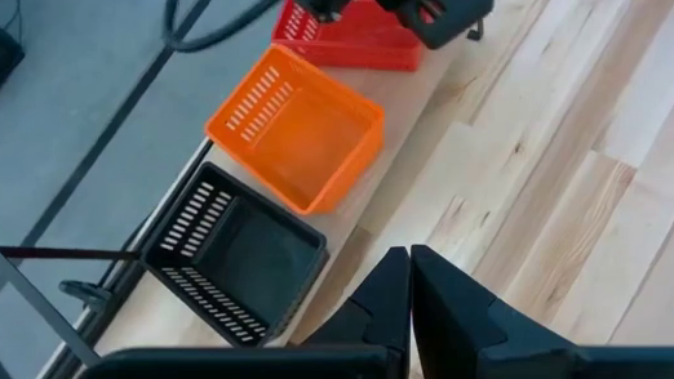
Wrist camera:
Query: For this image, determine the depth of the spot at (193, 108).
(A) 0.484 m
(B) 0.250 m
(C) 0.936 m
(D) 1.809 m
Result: D
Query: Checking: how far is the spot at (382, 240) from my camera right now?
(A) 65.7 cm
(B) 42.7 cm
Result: B
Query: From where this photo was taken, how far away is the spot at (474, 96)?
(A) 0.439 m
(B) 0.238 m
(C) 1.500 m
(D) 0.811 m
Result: A
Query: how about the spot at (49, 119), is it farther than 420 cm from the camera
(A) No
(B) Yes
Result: A
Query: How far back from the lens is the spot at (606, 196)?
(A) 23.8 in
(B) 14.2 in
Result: B
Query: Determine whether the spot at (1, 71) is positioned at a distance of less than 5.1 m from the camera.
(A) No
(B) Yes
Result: B
